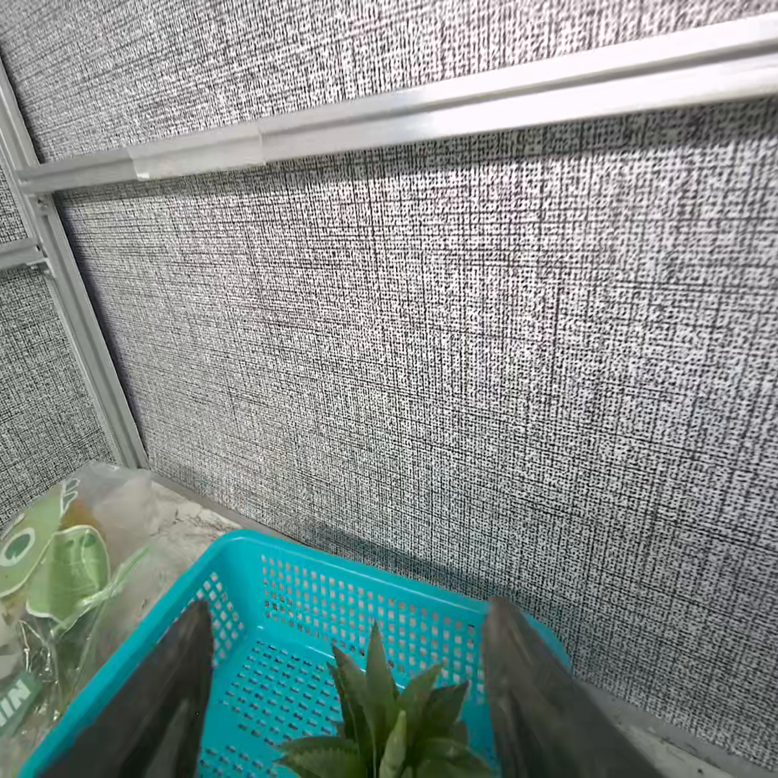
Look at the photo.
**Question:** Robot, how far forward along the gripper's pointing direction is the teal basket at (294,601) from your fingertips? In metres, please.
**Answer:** 0.261 m

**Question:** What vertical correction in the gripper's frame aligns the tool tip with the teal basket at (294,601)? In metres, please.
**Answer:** down by 0.328 m

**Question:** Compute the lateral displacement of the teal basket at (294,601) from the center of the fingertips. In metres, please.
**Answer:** left by 0.063 m

